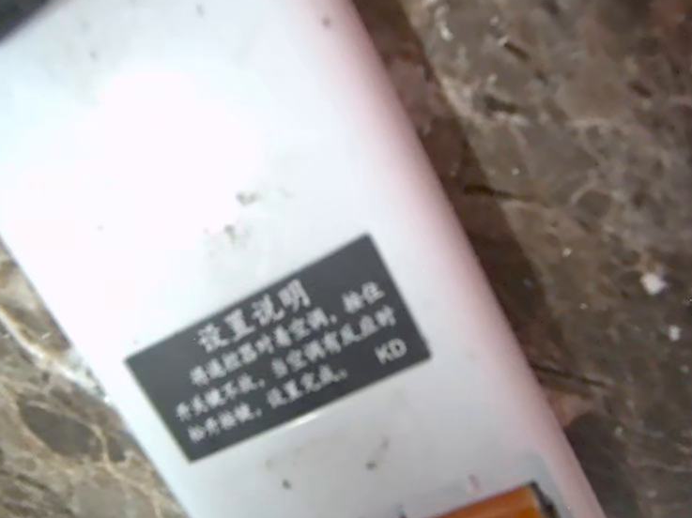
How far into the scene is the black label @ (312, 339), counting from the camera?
7.9 cm
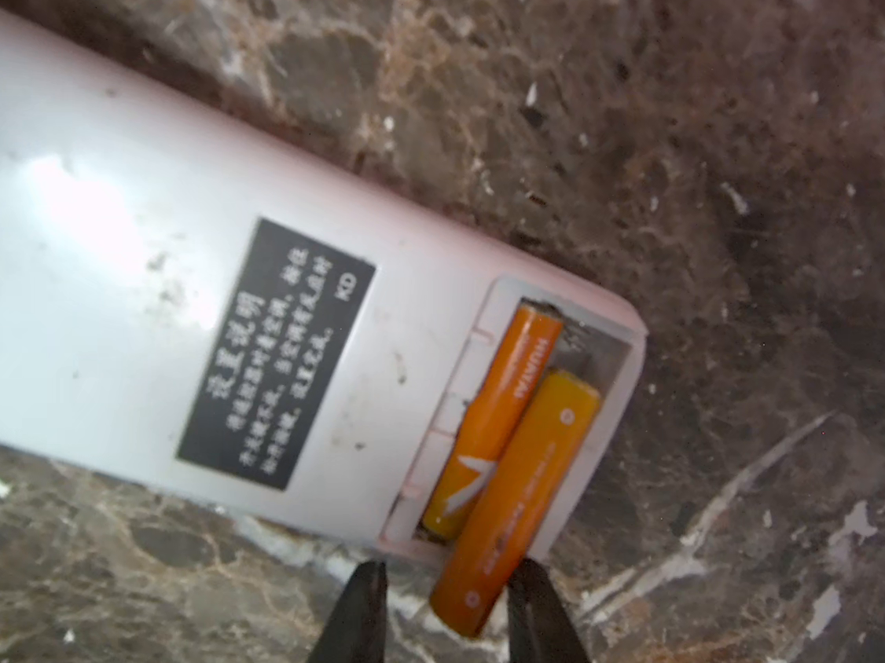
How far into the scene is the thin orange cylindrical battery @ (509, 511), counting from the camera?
8.7 cm
